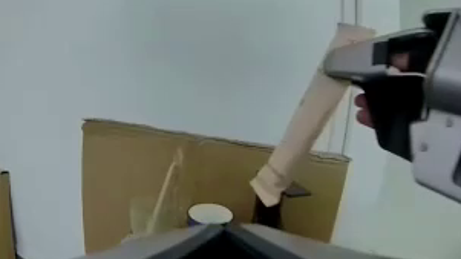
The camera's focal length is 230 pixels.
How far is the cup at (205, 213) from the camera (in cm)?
37.8
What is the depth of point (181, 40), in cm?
49.0
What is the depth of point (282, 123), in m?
0.469
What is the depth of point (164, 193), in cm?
32.7
